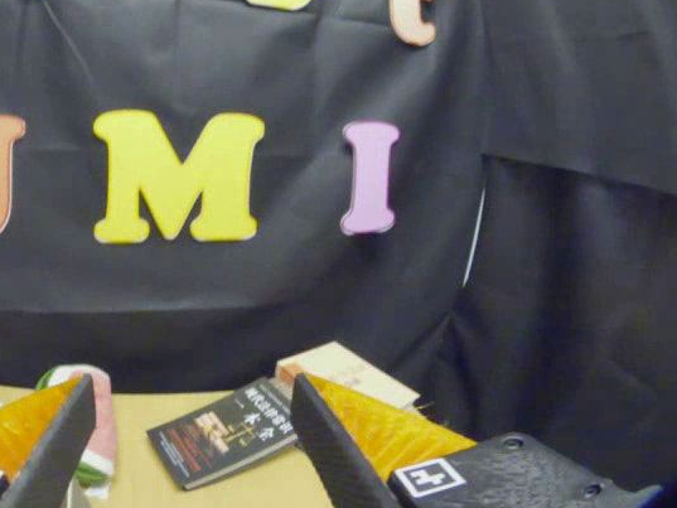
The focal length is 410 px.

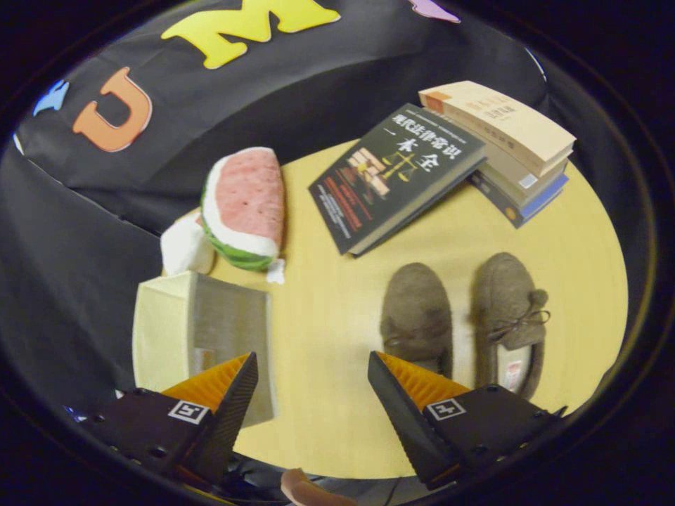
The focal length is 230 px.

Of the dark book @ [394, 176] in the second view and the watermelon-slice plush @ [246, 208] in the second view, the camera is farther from the watermelon-slice plush.
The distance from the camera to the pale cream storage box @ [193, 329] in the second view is 20.7 cm.
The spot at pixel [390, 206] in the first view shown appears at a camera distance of 104.9 cm.
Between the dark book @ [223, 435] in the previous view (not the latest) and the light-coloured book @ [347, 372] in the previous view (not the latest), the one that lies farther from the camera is the light-coloured book.
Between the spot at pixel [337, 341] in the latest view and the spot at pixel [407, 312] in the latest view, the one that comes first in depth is the spot at pixel [407, 312] in the latest view.
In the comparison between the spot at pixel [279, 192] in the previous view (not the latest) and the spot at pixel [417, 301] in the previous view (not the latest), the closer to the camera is the spot at pixel [279, 192] in the previous view (not the latest).
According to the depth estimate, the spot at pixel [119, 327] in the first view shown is 76.6 cm from the camera.
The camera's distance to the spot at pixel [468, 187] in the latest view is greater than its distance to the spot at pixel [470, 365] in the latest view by 11.0 cm.
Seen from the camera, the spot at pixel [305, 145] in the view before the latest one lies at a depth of 89.2 cm.
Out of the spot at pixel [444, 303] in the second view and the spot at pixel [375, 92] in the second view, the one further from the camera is the spot at pixel [375, 92] in the second view.
